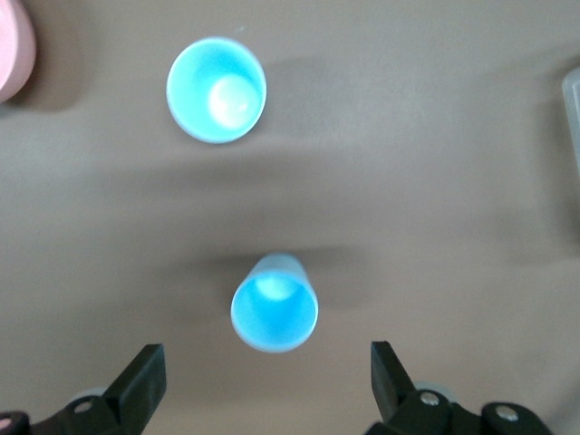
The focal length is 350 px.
Operator: Does reaching the blue cup located at (216,81) mean moving the hand left or right? Answer in a sentence.
Robot: Aligning the TCP with the blue cup located at (216,81) requires a shift to the left.
Operator: How far up or down in the gripper frame must the TCP shift to be aligned with the blue cup located at (216,81)? Answer in a sentence.
Robot: In the tool frame, the blue cup located at (216,81)'s up/down displacement from the approach line is 17.2 centimetres up.
Operator: What distance is the blue cup located at (216,81) from the camera at? Answer in a sentence.
Robot: The camera sees the blue cup located at (216,81) at a depth of 33.9 centimetres.
